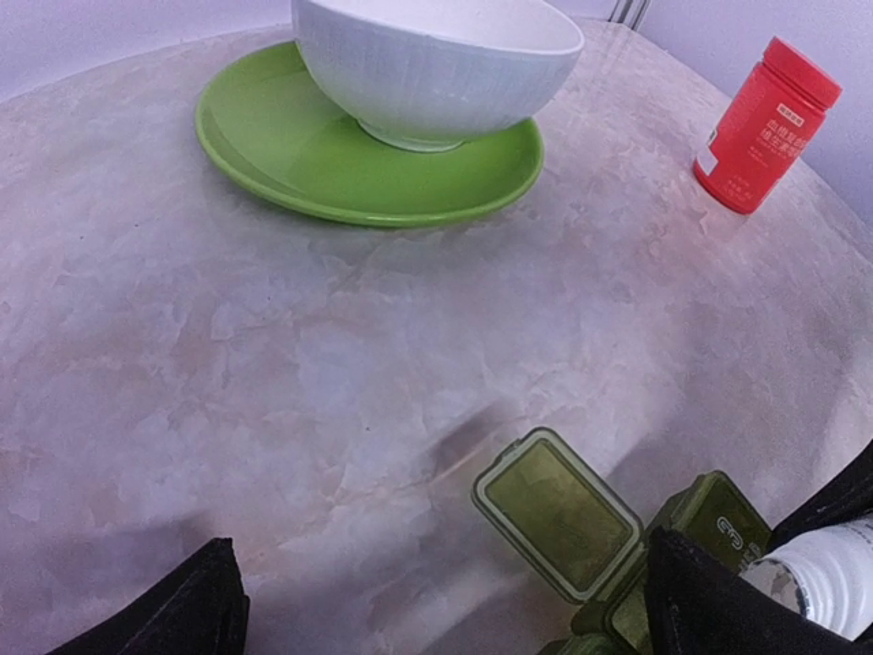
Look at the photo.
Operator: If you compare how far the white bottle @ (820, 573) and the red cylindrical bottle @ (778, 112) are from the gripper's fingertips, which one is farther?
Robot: the red cylindrical bottle
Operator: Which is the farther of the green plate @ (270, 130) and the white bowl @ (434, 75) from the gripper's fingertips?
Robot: the green plate
